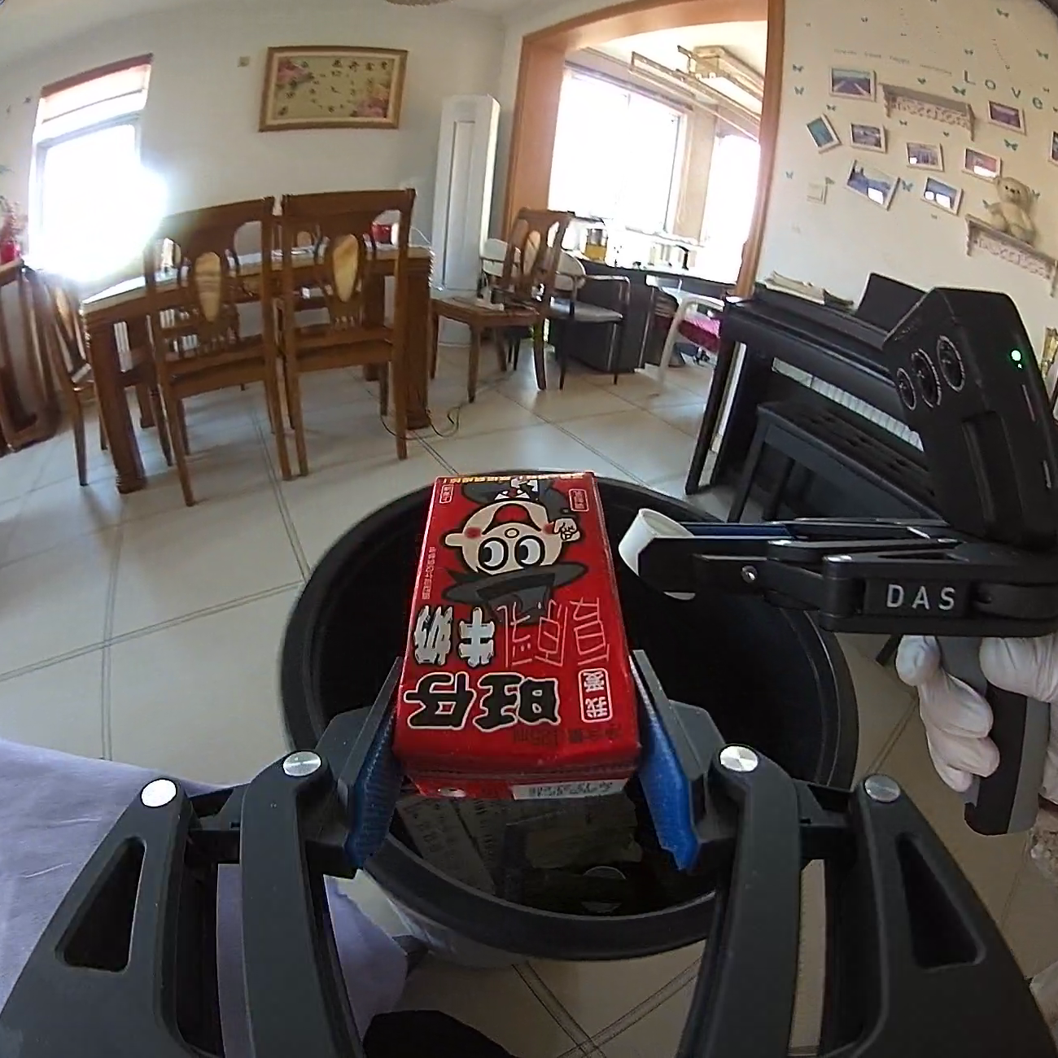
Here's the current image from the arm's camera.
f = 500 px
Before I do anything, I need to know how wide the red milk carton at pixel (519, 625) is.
1.8 inches
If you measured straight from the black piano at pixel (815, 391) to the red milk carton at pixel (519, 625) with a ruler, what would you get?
69.7 inches
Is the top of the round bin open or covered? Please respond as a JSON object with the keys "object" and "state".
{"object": "round bin", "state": "open"}
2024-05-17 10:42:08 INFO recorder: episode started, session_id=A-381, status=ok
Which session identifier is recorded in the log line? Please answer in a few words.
A-381
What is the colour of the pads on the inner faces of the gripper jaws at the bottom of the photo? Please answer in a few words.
Blue.
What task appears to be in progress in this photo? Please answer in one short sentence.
A gripper is holding a drink carton over a bin, apparently to dispose of it.
